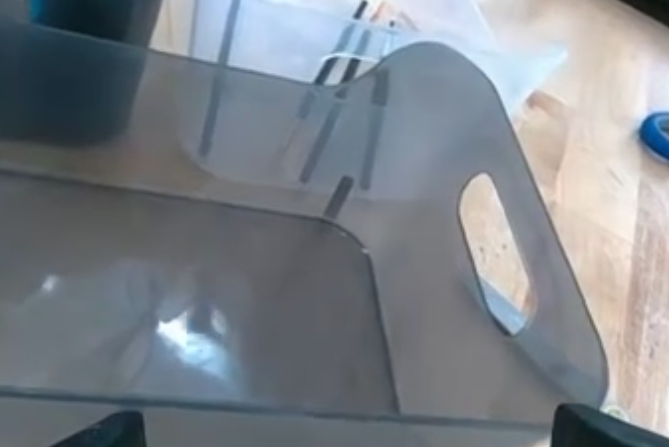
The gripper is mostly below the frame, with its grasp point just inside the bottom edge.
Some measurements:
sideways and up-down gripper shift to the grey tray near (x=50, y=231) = left by 94 mm; up by 7 mm
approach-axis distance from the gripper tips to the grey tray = 128 mm
